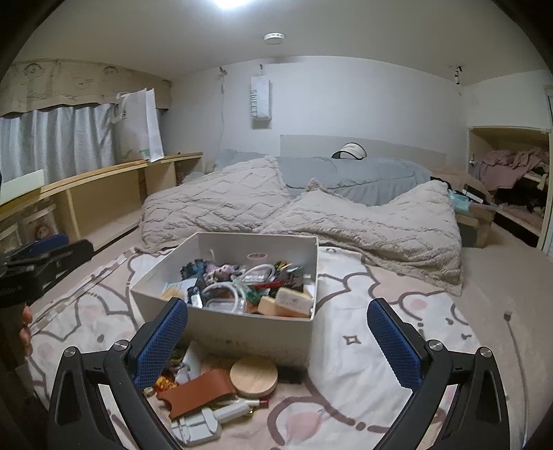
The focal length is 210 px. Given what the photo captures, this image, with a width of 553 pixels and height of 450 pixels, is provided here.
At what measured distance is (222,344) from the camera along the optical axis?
286 mm

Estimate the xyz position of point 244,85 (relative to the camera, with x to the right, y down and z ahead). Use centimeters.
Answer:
(-22.2, -99.7, 112.5)

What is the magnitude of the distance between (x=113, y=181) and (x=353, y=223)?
1.175m

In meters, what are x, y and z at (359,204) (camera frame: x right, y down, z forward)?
(0.340, -0.143, 0.848)

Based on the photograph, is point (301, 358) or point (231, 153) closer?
point (301, 358)

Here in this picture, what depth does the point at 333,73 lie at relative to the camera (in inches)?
39.84

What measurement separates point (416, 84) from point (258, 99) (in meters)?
1.064

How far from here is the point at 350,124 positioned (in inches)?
44.72

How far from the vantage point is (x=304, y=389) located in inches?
9.65

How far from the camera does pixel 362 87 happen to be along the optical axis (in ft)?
3.337

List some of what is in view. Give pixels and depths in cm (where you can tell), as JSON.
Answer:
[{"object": "round wooden lid", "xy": [254, 377], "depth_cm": 24.7}, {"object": "thin cable", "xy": [512, 333]}, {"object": "white box", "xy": [262, 330], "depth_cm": 25.8}, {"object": "brown leather sleeve", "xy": [197, 389], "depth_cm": 21.5}]

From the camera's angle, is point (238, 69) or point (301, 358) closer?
point (301, 358)

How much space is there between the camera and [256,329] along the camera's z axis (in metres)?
0.258

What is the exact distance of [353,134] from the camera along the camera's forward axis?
3.798ft

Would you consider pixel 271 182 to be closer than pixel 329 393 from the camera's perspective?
No

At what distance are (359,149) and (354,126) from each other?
0.238 metres

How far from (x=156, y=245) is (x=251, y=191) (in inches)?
17.22

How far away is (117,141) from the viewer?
83.0cm
